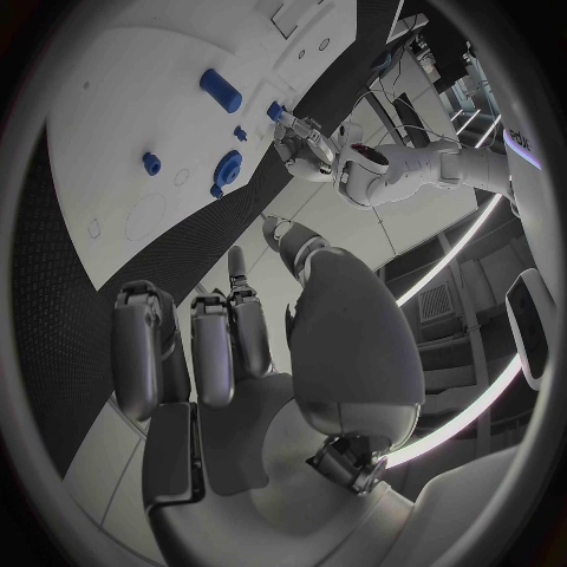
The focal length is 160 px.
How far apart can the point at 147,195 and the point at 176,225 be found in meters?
0.134

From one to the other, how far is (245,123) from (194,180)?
106mm

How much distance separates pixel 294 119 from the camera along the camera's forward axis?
0.718ft

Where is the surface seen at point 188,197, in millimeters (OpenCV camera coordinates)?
(-151, -114, 227)

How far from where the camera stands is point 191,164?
0.175m

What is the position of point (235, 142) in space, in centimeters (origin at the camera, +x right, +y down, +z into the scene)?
(-7.2, -18.8, 22.0)

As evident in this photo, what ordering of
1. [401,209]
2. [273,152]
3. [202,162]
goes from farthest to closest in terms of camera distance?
[401,209] → [273,152] → [202,162]

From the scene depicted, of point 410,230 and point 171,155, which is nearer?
point 171,155

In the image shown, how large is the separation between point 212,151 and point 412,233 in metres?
1.704

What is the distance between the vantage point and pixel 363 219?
1.266 metres

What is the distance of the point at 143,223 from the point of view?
166 mm

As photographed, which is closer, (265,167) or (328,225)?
(265,167)

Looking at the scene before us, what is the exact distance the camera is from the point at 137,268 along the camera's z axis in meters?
0.224

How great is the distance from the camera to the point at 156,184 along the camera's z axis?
0.143m

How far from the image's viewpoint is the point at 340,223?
4.288 feet

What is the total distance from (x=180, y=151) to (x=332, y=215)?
1336 mm

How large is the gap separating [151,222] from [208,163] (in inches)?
4.36

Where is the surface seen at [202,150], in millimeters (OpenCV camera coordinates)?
(-103, -143, 172)

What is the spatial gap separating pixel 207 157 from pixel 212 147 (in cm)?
1.5

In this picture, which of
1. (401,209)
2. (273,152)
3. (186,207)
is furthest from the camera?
(401,209)

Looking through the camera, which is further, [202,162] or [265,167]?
[265,167]

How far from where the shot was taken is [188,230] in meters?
0.331

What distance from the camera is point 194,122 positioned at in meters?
0.124
